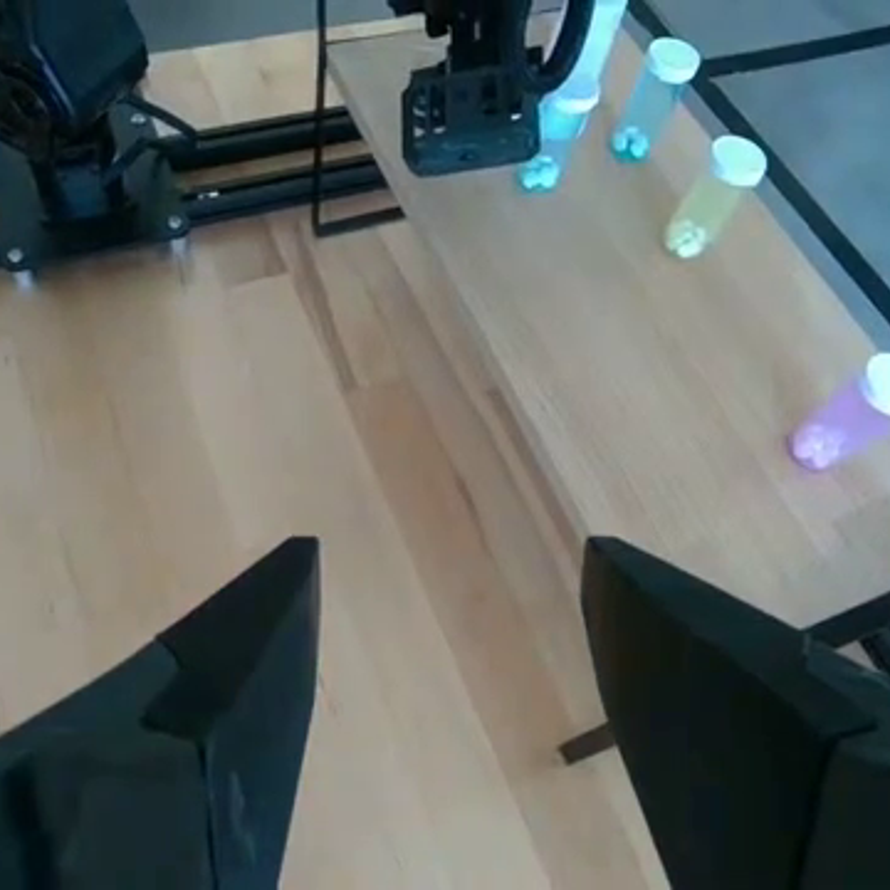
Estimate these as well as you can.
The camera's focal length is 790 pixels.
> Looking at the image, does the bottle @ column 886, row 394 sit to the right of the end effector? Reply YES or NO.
YES.
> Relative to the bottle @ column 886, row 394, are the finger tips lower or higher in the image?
Lower.
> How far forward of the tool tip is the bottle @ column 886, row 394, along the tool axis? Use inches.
About 7.9 inches.
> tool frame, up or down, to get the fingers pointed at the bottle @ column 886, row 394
Down.
